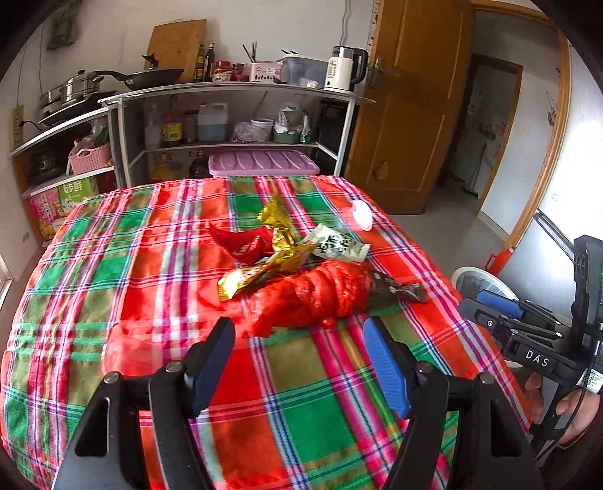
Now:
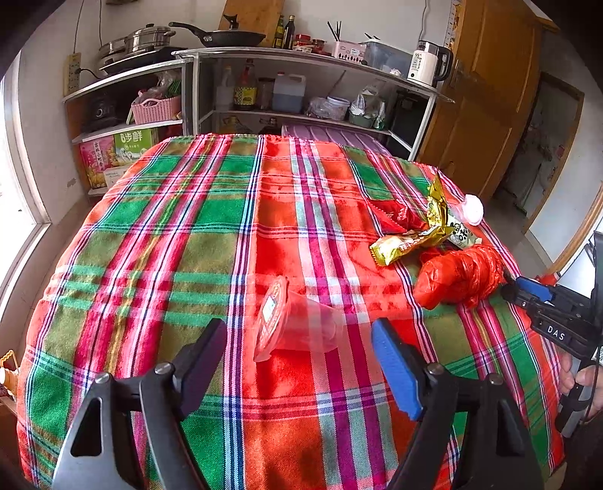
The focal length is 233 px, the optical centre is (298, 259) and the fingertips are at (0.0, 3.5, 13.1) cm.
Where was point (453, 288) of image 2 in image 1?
[283, 315]
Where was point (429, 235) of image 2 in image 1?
[271, 261]
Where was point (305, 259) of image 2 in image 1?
[158, 304]
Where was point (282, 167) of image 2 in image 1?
[165, 215]
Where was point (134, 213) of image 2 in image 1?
[56, 278]
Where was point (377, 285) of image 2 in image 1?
[214, 319]
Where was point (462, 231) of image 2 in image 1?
[341, 242]
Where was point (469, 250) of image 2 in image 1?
[315, 269]
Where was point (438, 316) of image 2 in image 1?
[283, 342]
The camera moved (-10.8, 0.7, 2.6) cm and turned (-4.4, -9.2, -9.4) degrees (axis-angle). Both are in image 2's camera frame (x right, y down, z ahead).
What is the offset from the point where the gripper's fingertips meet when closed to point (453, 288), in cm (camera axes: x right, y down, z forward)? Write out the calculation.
Same point in image 1: (283, 315)
Lens distortion: too large to triangulate
Depth by eye ≈ 14.7 cm
Right of the camera ≈ 11.8 cm
Down from the camera ≈ 2.2 cm
Offset = (right, down, depth) - fingertips = (11.8, 2.2, 14.7) - (0.0, 3.5, 13.1) = (11.8, -1.3, 1.6) cm
Between the fingers? no
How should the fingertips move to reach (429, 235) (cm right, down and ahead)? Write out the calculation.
Same point in image 1: (271, 261)
Lens distortion: too large to triangulate
Depth by eye ≈ 18.4 cm
Right of the camera ≈ 11.8 cm
Down from the camera ≈ -2.2 cm
Offset = (right, down, depth) - fingertips = (11.8, -2.2, 18.4) - (0.0, 3.5, 13.1) = (11.8, -5.7, 5.3) cm
Between the fingers? no
